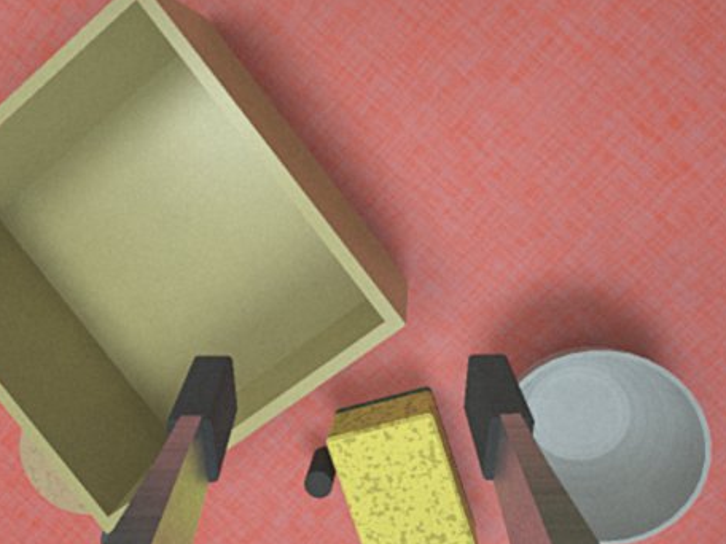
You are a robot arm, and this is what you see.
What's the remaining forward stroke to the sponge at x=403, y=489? 13.1 centimetres along the approach axis.
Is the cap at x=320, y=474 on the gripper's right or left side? Left!
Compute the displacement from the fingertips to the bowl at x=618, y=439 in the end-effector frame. 17.1 centimetres right, 17.0 centimetres down and 15.3 centimetres forward in the hand's frame.
